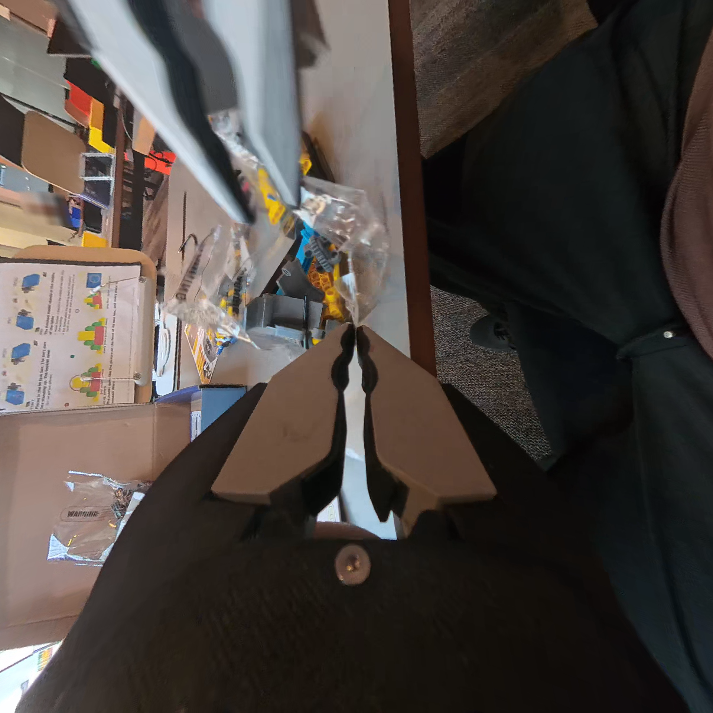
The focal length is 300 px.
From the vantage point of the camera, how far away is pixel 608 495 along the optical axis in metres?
0.226

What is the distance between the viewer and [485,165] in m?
0.271

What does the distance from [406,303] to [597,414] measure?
0.753 feet

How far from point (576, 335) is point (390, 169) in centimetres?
24.8

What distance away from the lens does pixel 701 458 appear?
7.07 inches

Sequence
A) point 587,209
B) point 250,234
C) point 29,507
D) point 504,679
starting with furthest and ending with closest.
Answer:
point 29,507 → point 250,234 → point 587,209 → point 504,679

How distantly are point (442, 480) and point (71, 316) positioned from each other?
29.02 inches

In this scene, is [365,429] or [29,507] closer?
[365,429]

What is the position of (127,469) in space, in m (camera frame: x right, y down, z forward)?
(-0.369, 0.182, 0.482)

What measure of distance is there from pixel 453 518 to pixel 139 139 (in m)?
1.026

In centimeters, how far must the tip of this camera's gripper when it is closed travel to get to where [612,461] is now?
23.8

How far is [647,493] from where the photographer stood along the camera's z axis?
20.4 centimetres

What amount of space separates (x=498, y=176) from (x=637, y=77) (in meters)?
0.092

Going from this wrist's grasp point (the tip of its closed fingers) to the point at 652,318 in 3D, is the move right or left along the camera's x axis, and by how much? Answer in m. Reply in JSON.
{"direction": "right", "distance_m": 0.194}

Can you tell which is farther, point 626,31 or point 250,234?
point 250,234

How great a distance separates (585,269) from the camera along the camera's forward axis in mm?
225

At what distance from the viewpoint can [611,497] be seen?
0.223 m

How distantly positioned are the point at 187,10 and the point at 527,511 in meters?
0.192

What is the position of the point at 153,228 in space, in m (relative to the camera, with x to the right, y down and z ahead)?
(-2.906, -1.834, 4.276)

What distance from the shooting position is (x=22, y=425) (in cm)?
46.6

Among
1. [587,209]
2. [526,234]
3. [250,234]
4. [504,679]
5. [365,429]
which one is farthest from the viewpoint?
[250,234]

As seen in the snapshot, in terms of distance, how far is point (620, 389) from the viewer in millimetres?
271

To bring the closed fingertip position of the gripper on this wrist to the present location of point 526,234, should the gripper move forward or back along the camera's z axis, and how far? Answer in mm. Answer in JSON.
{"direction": "forward", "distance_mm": 101}

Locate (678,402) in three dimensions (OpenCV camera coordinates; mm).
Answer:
(206, 29, 191)

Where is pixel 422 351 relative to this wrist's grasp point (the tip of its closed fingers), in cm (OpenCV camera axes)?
(4.8, 1.1, 6.2)

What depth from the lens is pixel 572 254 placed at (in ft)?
0.753
